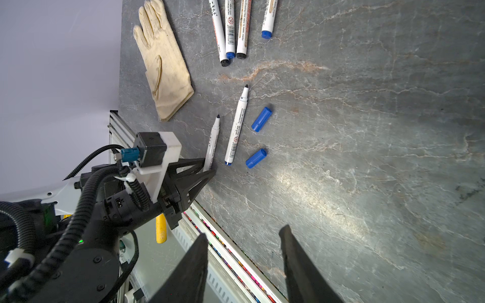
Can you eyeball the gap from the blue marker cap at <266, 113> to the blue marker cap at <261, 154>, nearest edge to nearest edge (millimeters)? 25 millimetres
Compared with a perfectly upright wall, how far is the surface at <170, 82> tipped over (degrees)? 89 degrees
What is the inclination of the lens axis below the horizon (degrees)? 52 degrees
